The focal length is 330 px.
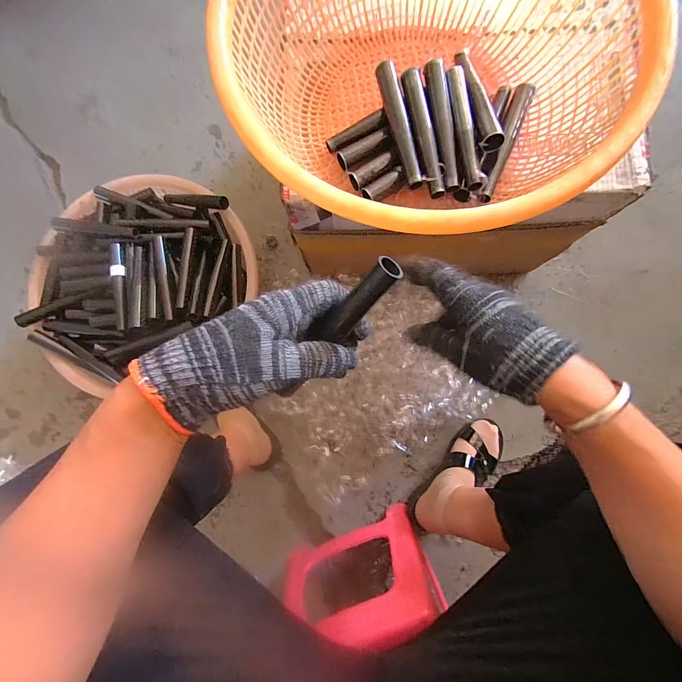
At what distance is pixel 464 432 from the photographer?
2.082 feet

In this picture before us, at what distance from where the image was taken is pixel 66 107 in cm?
75.7

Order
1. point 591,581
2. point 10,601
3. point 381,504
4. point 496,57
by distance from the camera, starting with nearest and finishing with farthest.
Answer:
point 10,601 < point 591,581 < point 496,57 < point 381,504

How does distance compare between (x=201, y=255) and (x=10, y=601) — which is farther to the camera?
(x=201, y=255)

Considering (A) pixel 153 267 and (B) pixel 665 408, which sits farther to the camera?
(B) pixel 665 408

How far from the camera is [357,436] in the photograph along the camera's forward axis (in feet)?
2.18

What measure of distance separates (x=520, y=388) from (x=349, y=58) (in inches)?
18.05

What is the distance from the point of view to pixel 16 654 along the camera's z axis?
0.525 ft

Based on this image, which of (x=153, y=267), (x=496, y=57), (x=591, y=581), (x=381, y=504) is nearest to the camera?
(x=591, y=581)

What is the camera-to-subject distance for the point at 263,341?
0.20 metres

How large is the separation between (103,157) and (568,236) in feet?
3.15

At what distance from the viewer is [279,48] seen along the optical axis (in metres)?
0.39

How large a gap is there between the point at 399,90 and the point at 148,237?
1.474 feet

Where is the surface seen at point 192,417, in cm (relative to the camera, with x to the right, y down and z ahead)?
(-9.0, 4.7, 20.3)

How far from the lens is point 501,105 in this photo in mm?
397

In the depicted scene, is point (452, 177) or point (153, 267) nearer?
point (452, 177)

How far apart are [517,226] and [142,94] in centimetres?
84.2

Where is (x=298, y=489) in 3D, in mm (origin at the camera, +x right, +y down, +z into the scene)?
(-84, 294, 656)

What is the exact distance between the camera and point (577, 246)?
0.68 metres

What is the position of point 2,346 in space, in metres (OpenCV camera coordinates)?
(-0.734, 0.011, 0.721)

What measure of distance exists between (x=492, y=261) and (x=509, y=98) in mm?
288

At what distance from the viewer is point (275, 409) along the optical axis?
67.7 cm

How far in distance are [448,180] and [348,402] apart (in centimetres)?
42.1
